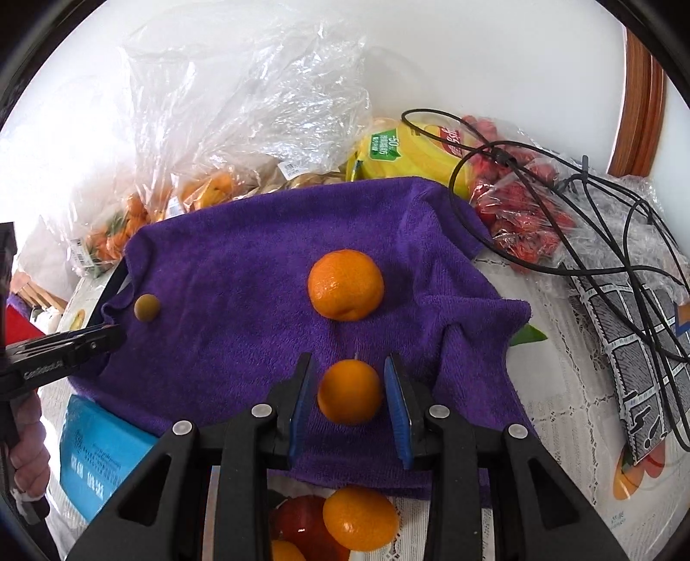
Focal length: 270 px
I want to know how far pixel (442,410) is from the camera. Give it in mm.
76 mm.
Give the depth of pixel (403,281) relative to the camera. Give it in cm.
18.0 cm.
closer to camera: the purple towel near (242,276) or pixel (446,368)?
Pixel (446,368).
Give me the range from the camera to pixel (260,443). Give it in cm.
6.4 cm.
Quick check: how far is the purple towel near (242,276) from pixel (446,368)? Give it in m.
0.172 m.
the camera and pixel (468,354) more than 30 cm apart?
No.
